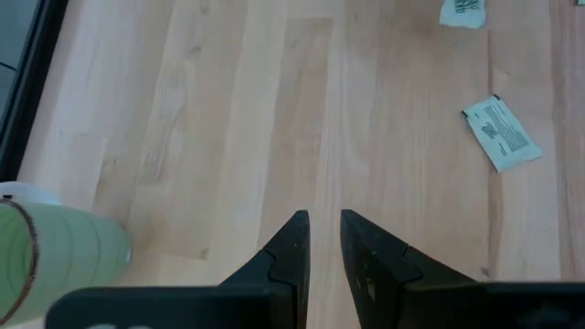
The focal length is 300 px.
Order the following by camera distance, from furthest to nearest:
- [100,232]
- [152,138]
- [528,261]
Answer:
1. [152,138]
2. [100,232]
3. [528,261]

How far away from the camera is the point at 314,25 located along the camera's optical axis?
301mm

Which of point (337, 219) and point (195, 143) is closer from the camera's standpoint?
point (337, 219)

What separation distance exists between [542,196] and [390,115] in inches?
5.17

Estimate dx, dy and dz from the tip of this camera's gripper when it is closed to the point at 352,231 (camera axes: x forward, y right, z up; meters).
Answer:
(-0.022, 0.007, 0.000)

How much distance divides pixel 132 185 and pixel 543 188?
36.9 cm

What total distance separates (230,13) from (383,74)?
0.183 m

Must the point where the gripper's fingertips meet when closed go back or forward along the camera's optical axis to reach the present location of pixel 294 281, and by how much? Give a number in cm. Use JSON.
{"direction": "back", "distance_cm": 5.0}

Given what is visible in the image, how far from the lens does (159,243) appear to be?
11.22 inches

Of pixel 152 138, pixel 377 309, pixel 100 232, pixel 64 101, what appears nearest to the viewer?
pixel 377 309

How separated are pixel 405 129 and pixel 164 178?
0.236 m

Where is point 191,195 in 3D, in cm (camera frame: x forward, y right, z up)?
(28.9, -10.1, -2.7)

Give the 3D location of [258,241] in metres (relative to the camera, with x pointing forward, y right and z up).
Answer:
(0.265, -0.033, -0.066)

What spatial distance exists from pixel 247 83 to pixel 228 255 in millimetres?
170

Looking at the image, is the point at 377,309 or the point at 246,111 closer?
the point at 377,309

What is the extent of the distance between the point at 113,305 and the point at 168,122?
0.307 meters

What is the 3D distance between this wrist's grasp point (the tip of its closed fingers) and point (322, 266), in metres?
0.154

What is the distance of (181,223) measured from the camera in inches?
11.20

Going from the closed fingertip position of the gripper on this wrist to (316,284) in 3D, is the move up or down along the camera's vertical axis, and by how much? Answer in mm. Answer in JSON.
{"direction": "down", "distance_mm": 79}

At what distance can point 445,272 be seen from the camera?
0.203 ft

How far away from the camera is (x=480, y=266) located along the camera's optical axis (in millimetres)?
224

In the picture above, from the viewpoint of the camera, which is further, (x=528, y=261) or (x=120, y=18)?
(x=120, y=18)

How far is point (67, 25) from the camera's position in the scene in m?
0.376

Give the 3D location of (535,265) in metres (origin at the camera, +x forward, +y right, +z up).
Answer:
(0.217, 0.178, -0.072)

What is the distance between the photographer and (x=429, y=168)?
0.248 m

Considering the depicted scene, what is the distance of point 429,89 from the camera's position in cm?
26.2

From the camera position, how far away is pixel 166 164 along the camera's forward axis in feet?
0.992
